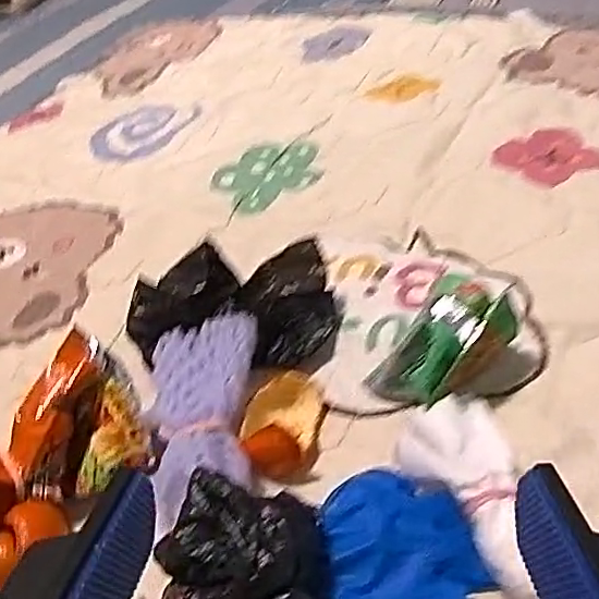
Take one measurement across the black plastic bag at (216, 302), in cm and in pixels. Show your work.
Actual size ≈ 12.4 cm
Opposite edges: (131, 302), (337, 302)
Size in the image = 337 - 131 = 206 px
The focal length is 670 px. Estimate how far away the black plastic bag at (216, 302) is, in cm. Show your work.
Distance from the camera = focal length * actual size / size in the image = 670 * 12.4 / 206 = 40.3 cm
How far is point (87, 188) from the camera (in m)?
0.592
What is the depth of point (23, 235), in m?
0.551
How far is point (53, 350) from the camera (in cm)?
43.1
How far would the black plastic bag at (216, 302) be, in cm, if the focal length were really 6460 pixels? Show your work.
Distance from the camera = focal length * actual size / size in the image = 6460 * 12.4 / 206 = 388.9 cm
